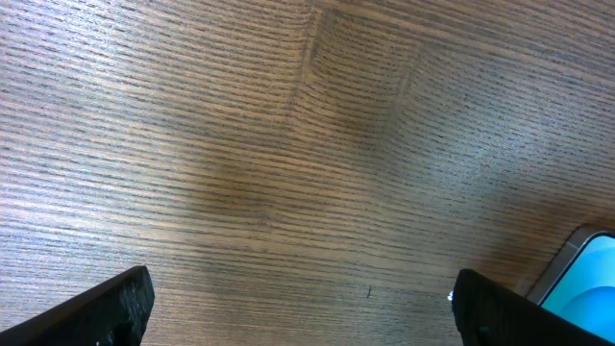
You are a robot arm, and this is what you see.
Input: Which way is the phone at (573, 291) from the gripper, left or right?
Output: right
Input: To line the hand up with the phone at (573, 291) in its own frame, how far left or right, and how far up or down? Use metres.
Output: right: 0.134; down: 0.049
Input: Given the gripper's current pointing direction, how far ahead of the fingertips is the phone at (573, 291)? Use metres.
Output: 0.043
